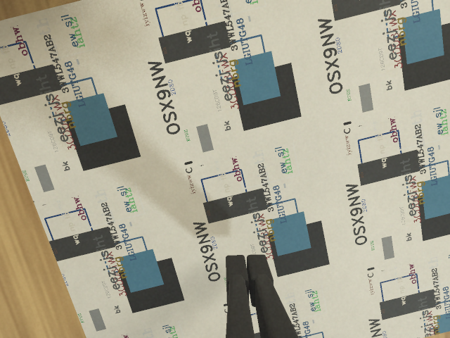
[INFO] the surface at column 390, row 220 forward separation from the fingertips along the gripper's pointing direction: 2 centimetres
[INFO] the surface at column 197, row 113 left-right relation to gripper: left
[INFO] the sheet of paper near column 238, row 159 separation from fingertips: 5 centimetres
[INFO] vertical fingertip jog to the surface at column 13, row 161 in wrist frame: up 5 centimetres
[INFO] the surface at column 197, row 113 observed depth: 14 centimetres
[INFO] up/down move to align with the surface at column 197, row 113 (tool frame): up 7 centimetres
[INFO] side shift to align with the surface at column 390, row 220: right 8 centimetres
